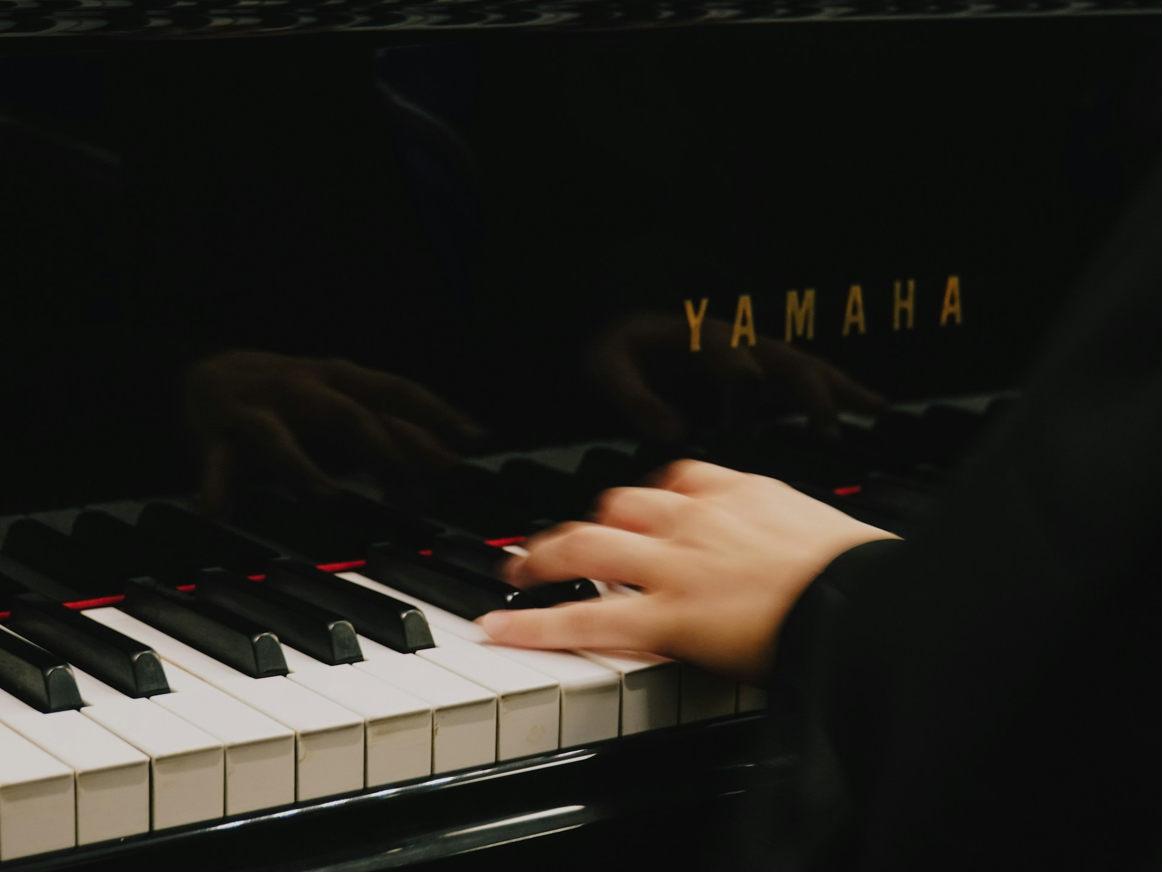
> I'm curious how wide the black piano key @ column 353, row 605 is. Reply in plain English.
Roughly 0.012 meters.
